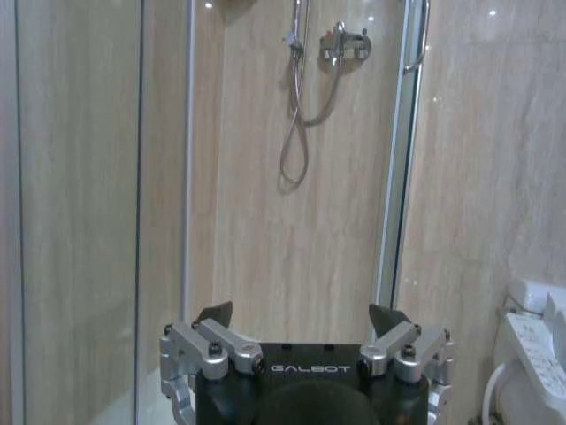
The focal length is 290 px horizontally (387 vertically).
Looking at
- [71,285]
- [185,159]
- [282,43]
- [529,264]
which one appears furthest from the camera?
[282,43]

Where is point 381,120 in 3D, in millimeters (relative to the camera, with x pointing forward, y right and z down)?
(1143, 377, -280)

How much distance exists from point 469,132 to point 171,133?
3.618 ft

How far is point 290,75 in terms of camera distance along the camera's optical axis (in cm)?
125.5

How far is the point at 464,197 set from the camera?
3.502 ft

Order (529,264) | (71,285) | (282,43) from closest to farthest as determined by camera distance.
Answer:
(71,285), (529,264), (282,43)

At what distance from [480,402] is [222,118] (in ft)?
4.482

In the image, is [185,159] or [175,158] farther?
[175,158]

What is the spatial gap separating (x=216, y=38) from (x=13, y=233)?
93.8 cm

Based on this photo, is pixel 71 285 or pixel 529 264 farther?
pixel 529 264

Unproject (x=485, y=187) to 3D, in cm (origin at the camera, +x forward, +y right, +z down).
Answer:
(104.6, 72.4, -7.6)

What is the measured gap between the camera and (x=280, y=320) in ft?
4.299

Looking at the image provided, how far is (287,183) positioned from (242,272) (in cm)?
38.1

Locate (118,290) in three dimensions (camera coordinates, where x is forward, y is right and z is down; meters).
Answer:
(0.912, -0.532, 0.180)

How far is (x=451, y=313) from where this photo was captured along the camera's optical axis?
3.598ft

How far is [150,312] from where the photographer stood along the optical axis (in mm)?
1052

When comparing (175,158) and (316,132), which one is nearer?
(175,158)

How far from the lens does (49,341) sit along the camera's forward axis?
740 millimetres

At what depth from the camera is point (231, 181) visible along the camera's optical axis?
1.353 m

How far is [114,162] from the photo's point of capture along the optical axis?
34.12 inches

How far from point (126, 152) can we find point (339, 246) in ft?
2.698

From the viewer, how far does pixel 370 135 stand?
3.815 ft

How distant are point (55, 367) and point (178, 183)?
0.541 m
